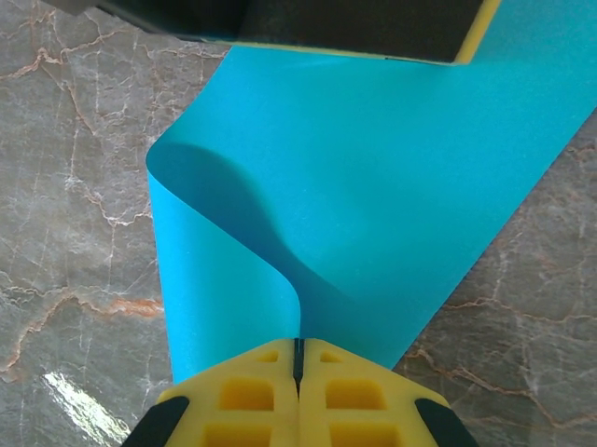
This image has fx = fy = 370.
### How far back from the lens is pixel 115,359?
roughly 125 mm

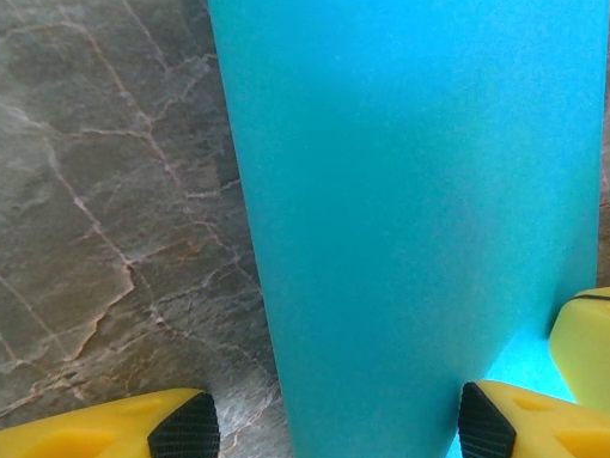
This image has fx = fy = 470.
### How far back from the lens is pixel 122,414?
roughly 76 mm

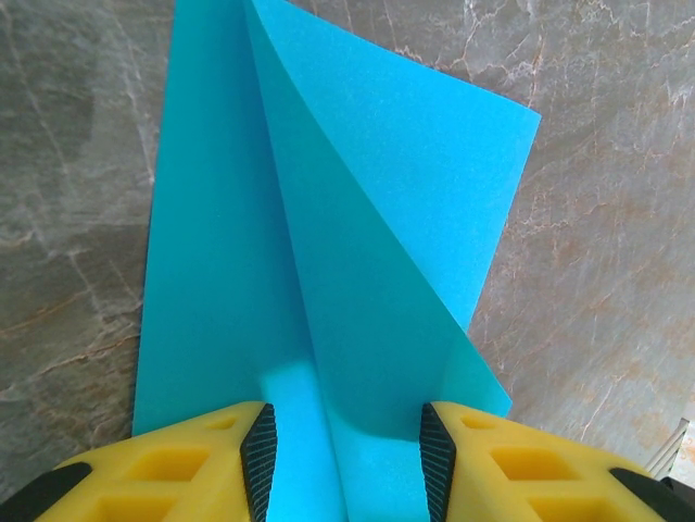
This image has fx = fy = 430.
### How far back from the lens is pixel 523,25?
roughly 112 mm

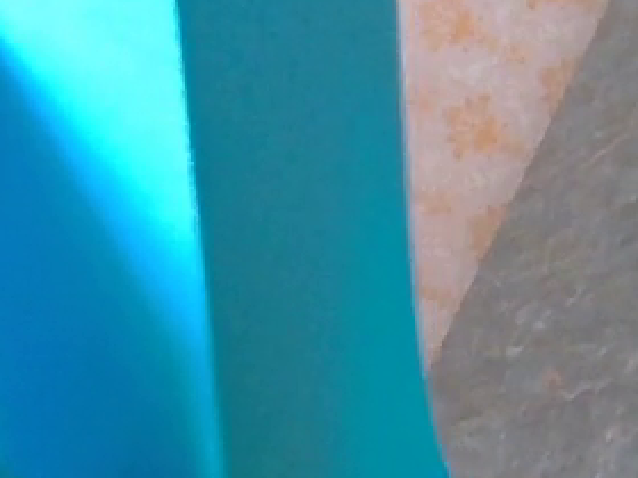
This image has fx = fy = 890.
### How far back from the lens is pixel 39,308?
roughly 75 mm

